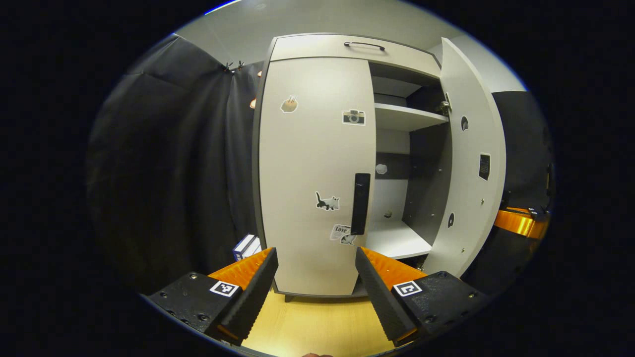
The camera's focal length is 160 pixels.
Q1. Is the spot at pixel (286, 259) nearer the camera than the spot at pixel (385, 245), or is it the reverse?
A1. the spot at pixel (286, 259)

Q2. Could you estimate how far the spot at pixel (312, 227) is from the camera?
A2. roughly 13.5 inches

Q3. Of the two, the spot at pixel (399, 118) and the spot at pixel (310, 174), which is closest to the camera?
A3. the spot at pixel (310, 174)

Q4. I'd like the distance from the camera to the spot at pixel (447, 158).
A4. roughly 13.0 inches

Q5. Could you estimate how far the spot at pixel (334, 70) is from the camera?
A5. roughly 11.2 inches

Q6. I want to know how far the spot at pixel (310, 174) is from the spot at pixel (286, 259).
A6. roughly 10.3 inches

